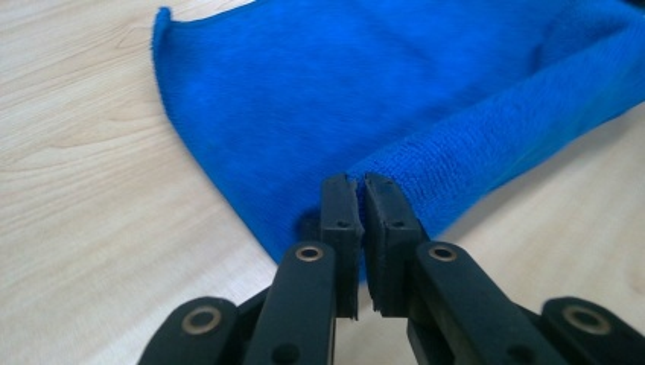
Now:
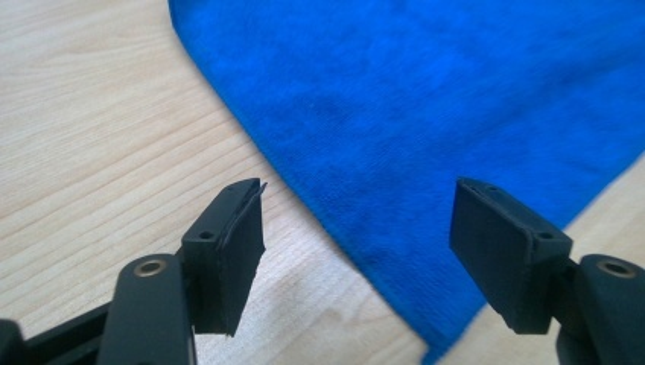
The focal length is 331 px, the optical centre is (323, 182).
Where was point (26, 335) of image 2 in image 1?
out of view
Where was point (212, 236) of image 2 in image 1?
on the gripper
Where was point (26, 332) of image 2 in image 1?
out of view
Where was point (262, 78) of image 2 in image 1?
[301, 186]
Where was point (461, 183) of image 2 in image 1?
on the gripper
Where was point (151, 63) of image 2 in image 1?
[159, 161]
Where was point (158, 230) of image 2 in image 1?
out of view
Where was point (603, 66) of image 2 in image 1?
out of view
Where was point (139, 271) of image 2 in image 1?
on the gripper
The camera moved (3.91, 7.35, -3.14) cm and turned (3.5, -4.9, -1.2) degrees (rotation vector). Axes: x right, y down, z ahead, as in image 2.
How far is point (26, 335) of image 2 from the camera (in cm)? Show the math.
Same point in image 1: out of view, so can't triangulate
Depth ≈ 12.7 cm
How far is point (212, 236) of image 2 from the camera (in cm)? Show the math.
Same point in image 1: it moves with the camera, so can't triangulate
Depth ≈ 7.0 cm
